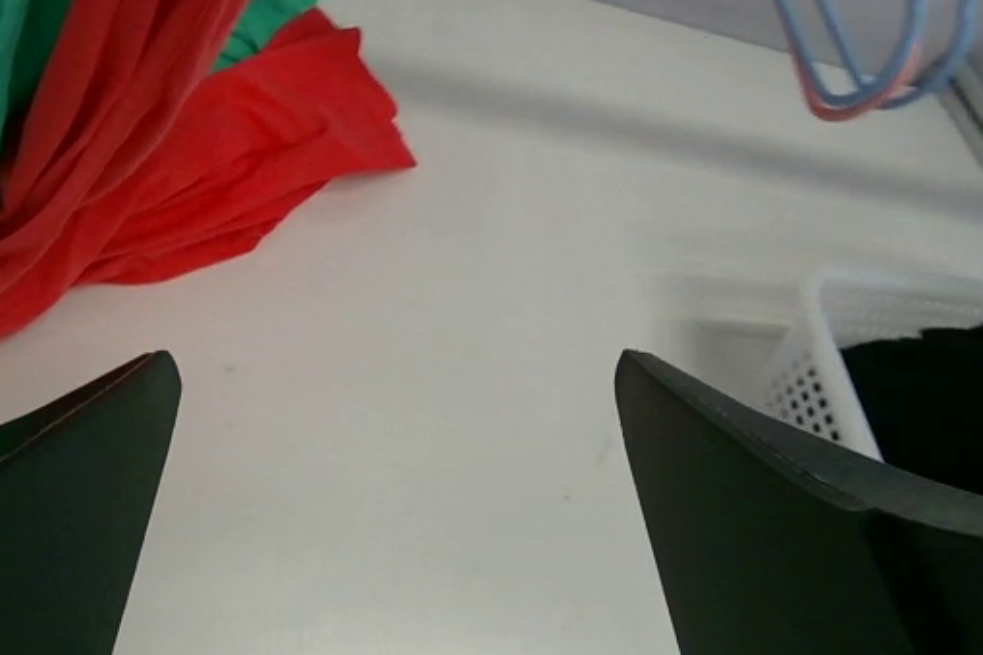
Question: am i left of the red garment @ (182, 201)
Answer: no

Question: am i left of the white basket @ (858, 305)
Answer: yes

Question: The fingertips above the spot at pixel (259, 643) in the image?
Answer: yes

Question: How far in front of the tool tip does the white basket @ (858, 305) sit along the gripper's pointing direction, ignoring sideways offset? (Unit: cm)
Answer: about 21.1 cm

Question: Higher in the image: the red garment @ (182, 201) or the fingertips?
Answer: the red garment @ (182, 201)

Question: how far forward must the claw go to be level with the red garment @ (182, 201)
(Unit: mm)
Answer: about 234 mm

